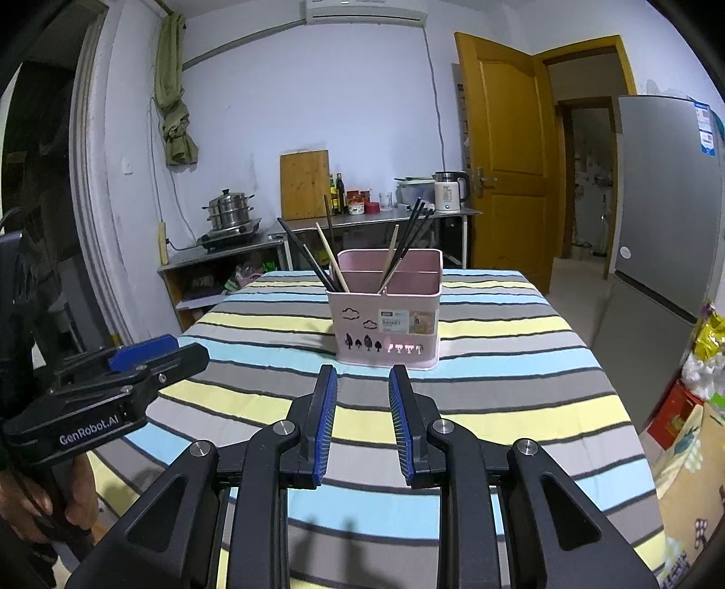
Input: From this vantage point, how far off is the spot at (144, 335) in cm? Tell me briefly.
Output: 107.6 cm from the camera.
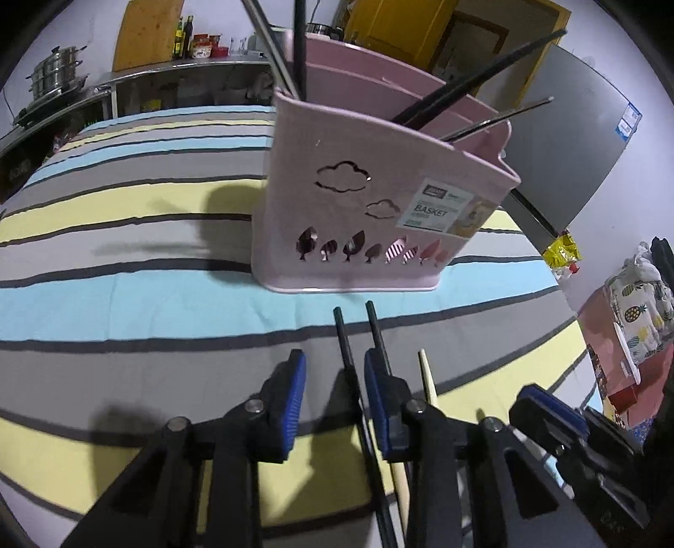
Input: From this vantage point, how far off is the spot at (442, 312) in cm? Tell me briefly.
Output: 18.2 cm from the camera.
